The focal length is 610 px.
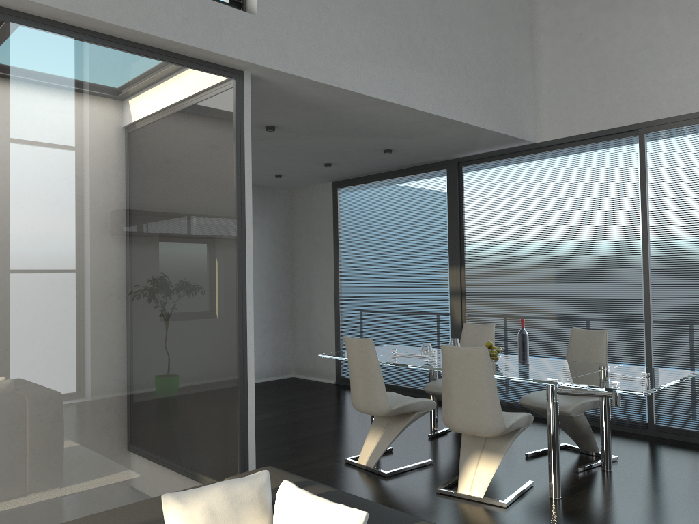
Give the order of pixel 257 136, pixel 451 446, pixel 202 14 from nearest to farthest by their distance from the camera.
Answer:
pixel 202 14, pixel 451 446, pixel 257 136

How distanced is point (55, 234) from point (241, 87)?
1.46 m

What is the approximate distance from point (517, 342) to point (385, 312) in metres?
1.80

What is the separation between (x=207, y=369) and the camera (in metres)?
3.55

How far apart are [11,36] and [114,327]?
58.8 inches

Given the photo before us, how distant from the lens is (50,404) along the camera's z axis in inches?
116

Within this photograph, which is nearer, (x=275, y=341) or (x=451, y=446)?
(x=451, y=446)

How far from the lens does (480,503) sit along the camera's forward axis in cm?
369

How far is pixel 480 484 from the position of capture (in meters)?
3.77

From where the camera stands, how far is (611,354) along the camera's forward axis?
5.43 meters

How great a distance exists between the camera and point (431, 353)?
472cm

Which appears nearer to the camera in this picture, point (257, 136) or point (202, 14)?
point (202, 14)

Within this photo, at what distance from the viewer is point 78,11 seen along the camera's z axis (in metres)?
2.95

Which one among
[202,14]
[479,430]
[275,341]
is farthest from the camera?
[275,341]

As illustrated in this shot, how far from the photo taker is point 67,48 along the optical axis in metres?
3.06

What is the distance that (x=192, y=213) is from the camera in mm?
3513

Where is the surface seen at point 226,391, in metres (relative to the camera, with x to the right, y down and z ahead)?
(-0.74, 0.78, 3.63)

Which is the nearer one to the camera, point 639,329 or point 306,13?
point 306,13

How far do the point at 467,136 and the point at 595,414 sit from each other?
2814 mm

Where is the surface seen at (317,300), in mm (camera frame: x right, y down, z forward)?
(-447, 532, 8354)

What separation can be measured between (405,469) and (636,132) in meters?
3.51

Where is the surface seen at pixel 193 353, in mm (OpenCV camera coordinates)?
(-899, 525, 3489)

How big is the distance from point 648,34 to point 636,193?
4.49 ft
